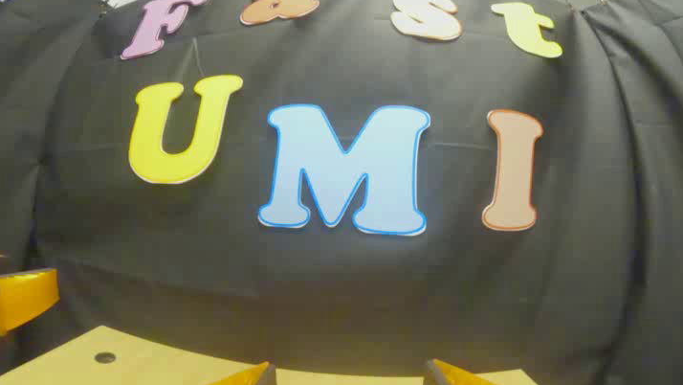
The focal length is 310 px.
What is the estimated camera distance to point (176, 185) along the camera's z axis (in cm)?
69.8

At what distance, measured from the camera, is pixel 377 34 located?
2.395 feet

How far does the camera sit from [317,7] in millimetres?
772

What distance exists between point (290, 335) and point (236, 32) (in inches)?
37.67

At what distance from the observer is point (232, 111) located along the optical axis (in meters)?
0.722

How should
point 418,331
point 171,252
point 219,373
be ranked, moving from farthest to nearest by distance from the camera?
point 171,252 → point 418,331 → point 219,373

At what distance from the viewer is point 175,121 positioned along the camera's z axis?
0.739m

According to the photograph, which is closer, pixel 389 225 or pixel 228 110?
pixel 389 225

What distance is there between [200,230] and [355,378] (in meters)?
0.519

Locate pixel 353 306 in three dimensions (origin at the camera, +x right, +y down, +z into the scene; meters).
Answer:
(0.025, 0.279, 0.621)

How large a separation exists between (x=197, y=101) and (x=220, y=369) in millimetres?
745

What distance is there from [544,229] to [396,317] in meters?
0.420

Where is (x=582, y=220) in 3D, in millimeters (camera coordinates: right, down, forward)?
(581, 53, 577)

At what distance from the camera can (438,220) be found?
0.629m

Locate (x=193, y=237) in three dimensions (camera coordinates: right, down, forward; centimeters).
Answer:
(-35.8, 11.1, 67.5)

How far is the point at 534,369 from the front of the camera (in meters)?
0.545

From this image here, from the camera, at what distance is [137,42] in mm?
792

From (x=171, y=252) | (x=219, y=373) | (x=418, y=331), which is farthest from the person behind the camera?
(x=171, y=252)

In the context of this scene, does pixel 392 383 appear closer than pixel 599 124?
Yes

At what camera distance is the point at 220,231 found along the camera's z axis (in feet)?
2.203

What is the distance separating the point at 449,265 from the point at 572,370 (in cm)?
51.4

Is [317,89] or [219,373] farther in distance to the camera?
[317,89]

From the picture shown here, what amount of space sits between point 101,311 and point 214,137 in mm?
660
